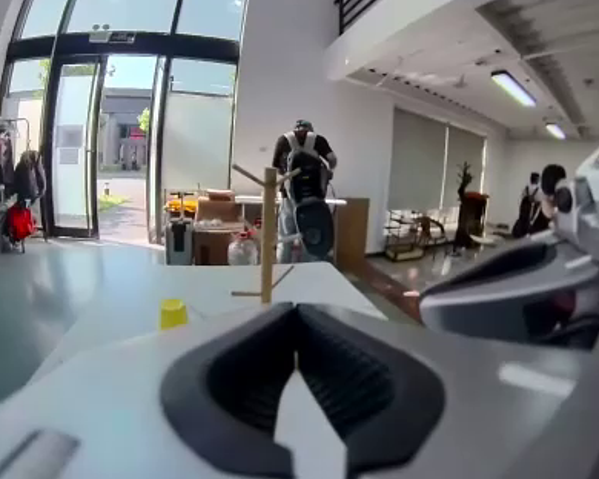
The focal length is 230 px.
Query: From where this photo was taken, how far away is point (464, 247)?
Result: 13.5 feet
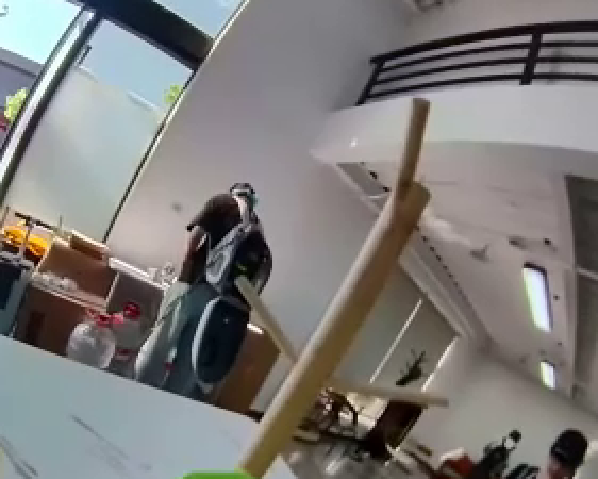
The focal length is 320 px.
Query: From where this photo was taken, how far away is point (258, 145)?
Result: 9.6 feet
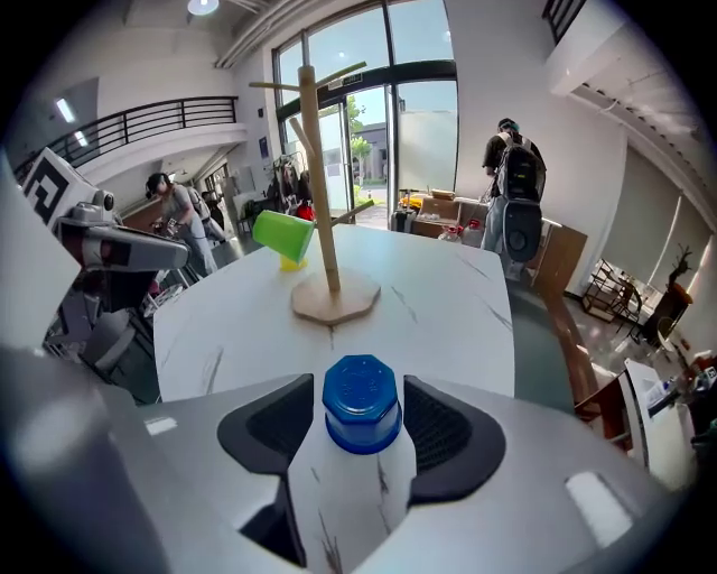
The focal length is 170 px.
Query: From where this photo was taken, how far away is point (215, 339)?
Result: 0.8 feet
